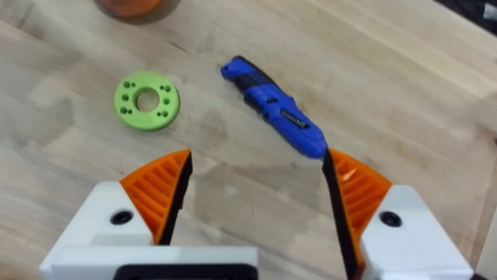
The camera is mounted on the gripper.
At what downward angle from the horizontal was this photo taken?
Approx. 80°
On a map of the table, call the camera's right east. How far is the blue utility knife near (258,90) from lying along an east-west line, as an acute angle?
Approx. 44°
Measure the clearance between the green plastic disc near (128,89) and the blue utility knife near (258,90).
Approx. 7.1 cm
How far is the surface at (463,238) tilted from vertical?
Approx. 90°
